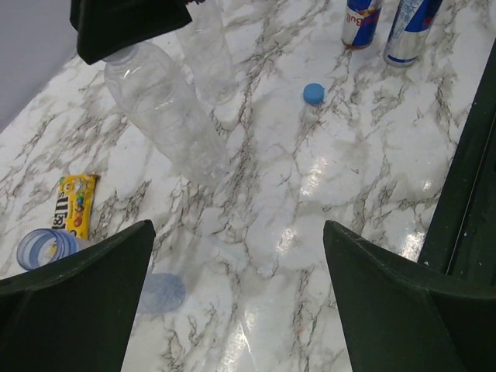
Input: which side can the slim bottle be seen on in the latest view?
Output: Left.
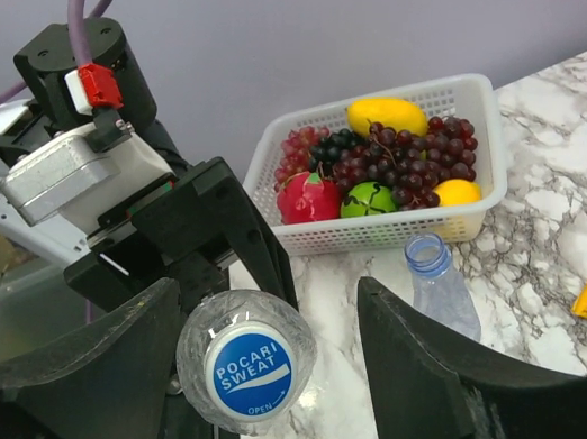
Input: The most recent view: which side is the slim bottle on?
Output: Right.
